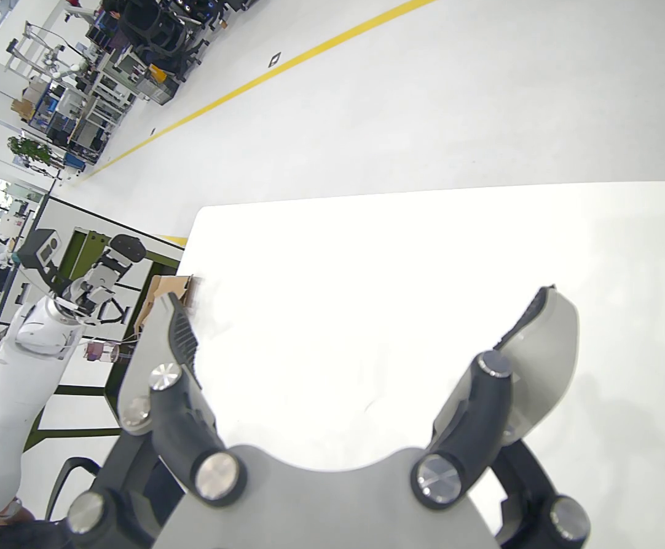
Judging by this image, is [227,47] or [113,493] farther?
[227,47]

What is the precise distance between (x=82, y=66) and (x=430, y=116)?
219.89 inches

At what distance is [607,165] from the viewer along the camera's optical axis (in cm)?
78.0

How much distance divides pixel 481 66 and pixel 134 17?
3704 millimetres

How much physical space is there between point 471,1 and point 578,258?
1.754 m

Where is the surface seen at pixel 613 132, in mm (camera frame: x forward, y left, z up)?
(792, -854, 434)

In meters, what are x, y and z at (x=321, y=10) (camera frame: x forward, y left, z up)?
(2.239, 0.095, 2.133)

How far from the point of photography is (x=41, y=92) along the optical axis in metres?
4.394

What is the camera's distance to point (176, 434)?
68 mm

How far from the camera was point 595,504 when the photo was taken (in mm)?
218

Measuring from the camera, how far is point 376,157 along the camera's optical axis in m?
1.379

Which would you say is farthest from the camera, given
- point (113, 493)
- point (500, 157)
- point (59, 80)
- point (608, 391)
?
point (59, 80)

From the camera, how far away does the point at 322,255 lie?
1.639ft

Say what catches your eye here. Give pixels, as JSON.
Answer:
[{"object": "carton", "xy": [163, 287]}]

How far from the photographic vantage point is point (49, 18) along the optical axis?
12.714 feet

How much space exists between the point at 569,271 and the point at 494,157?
0.910m

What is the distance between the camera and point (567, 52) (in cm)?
95.0

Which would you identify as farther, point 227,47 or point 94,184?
point 94,184
